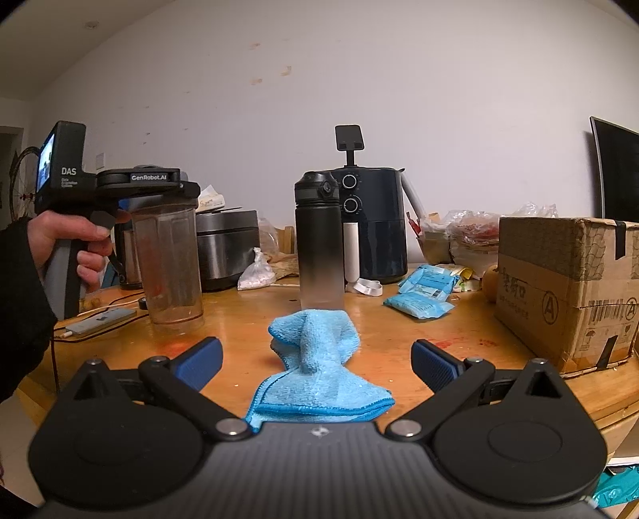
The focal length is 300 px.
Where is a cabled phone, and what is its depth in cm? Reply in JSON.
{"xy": [100, 321], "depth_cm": 46.8}
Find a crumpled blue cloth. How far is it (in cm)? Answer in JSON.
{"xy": [319, 383], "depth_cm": 21.6}
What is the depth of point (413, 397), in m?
0.253
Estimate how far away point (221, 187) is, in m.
1.197
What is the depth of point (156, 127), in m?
1.209
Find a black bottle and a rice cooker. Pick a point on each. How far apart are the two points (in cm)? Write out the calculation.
Black bottle: pixel (319, 239), depth ≈ 45.0 cm
Rice cooker: pixel (227, 243), depth ≈ 73.5 cm
Gap in the image plane ≈ 23.4 cm
Depth gap = 73.5 - 45.0 = 28.5 cm
Distance = √(gap in the image plane² + depth gap²) = √(23.4² + 28.5²) = 36.9 cm
